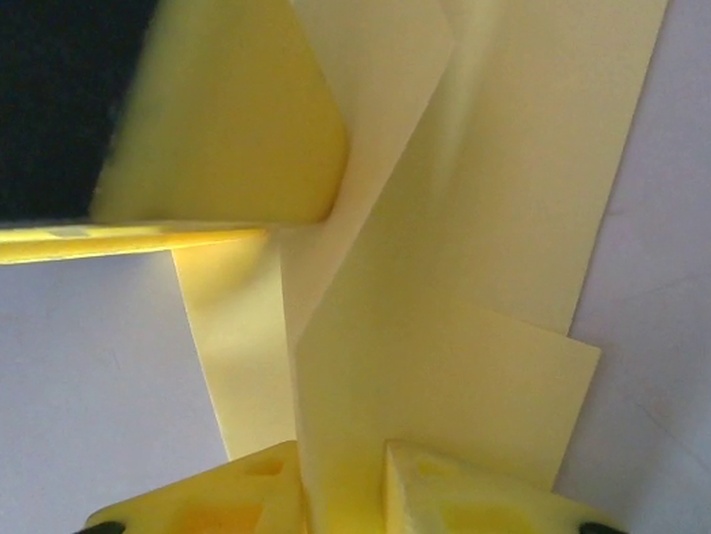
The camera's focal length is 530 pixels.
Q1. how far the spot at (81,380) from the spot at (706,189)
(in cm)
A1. 14.0 cm

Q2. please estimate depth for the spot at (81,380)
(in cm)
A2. 13.4 cm

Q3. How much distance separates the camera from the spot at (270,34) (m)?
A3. 0.060 m

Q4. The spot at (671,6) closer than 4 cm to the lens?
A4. nope

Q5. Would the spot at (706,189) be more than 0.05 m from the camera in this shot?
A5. yep

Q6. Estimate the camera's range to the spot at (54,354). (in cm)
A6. 14.0 cm

